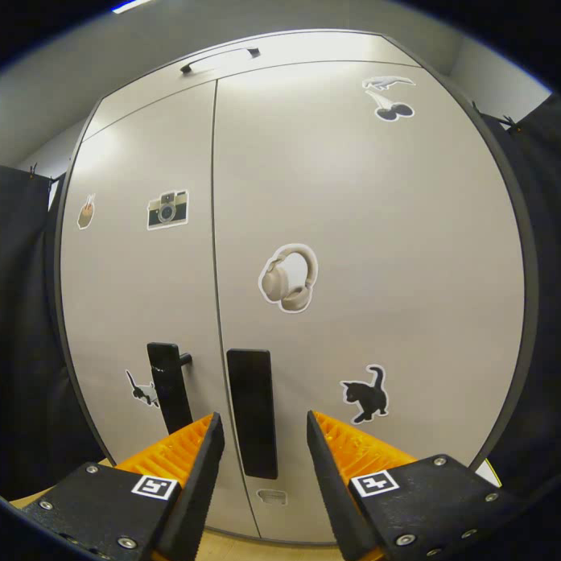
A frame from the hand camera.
<question>Between the headphone sticker at <293, 299> and the cat sticker at <365, 395>, how far is it? I need it in cm. Number only.</question>
<answer>10.4</answer>
<question>need width of the headphone sticker at <293, 299>
I need it in cm. Number only.</question>
<answer>4.1</answer>
